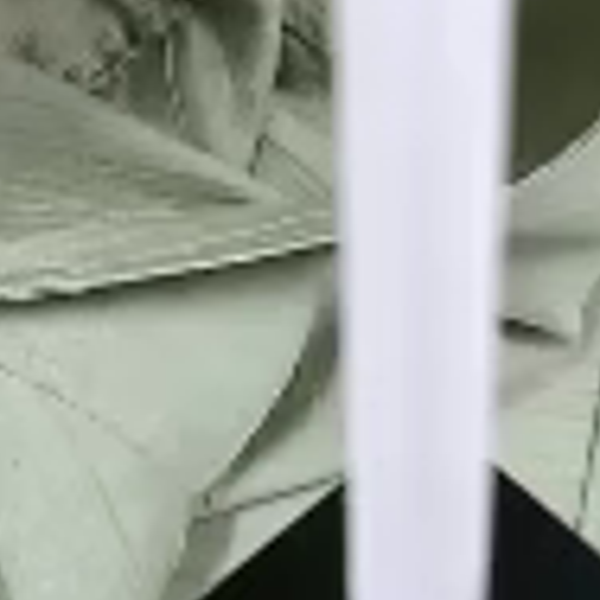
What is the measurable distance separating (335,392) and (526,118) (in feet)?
0.20

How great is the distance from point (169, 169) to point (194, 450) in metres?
0.05

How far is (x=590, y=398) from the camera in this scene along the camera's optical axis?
28.9cm

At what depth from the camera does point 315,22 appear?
28.7cm

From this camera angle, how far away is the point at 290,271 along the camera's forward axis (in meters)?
0.26

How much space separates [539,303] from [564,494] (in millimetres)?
37

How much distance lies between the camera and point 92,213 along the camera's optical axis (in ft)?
0.83

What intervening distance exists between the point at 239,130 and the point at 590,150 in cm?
6.4

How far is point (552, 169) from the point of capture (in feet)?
0.85

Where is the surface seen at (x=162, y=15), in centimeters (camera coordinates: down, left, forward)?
(-5.2, 2.5, 28.3)

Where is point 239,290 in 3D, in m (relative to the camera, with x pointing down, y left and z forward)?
(-0.002, 0.010, 0.255)

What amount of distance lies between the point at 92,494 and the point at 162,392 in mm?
20

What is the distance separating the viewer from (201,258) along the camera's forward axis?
241mm

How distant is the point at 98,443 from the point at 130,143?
0.173 ft

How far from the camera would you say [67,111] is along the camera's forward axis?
0.26m

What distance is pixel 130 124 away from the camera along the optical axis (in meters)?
0.27

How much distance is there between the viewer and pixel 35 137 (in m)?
0.26

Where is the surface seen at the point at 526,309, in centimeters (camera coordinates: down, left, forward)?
(0.2, -4.1, 27.9)
